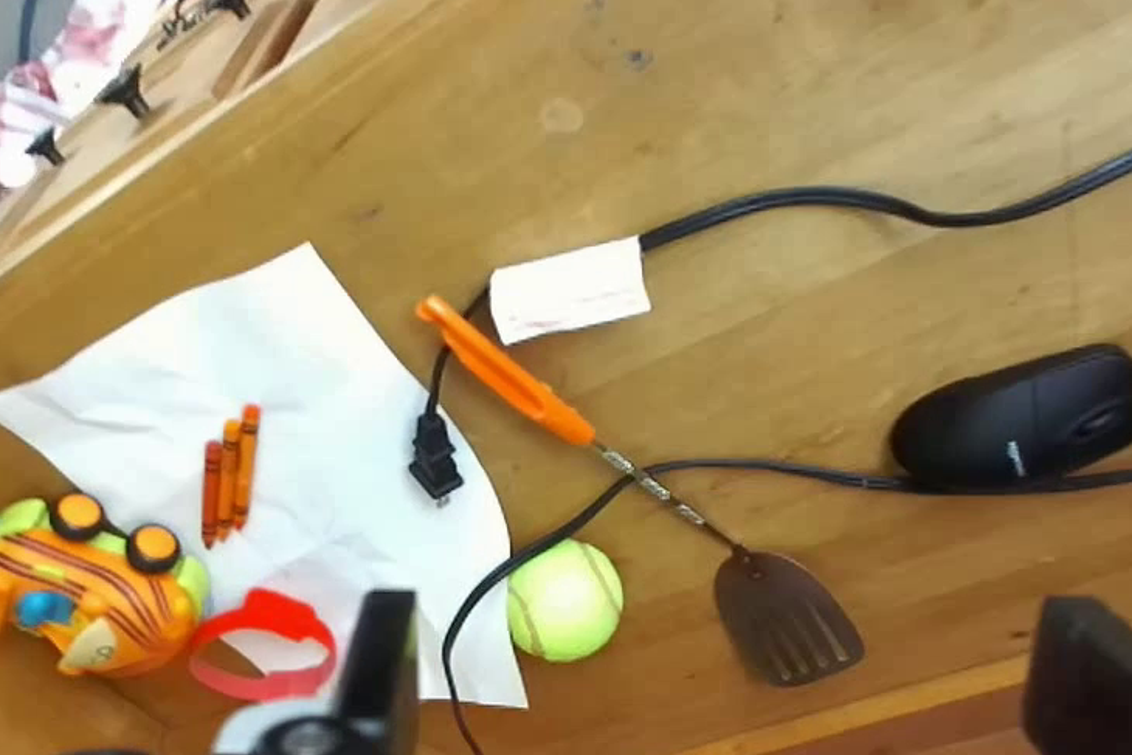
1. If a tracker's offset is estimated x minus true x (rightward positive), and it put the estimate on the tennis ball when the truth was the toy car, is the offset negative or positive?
positive
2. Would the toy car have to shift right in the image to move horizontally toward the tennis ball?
yes
